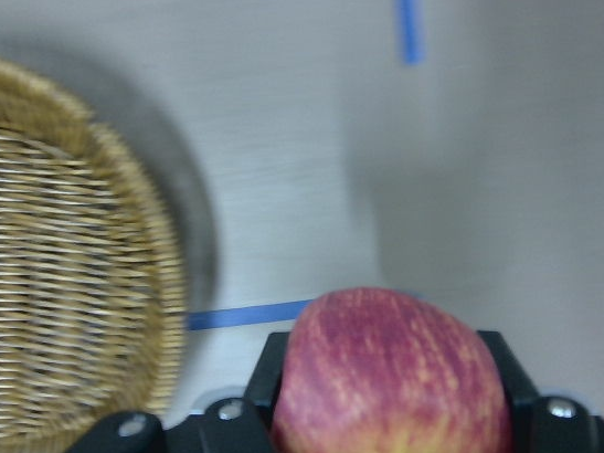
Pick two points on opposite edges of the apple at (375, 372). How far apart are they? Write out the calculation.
Actual size ≈ 4.9 cm
Edge pixels: (283, 372), (497, 372)
Size in the image = 497 - 283 = 214 px
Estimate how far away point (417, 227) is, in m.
0.267
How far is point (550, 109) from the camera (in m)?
0.256
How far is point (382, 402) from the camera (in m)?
0.101
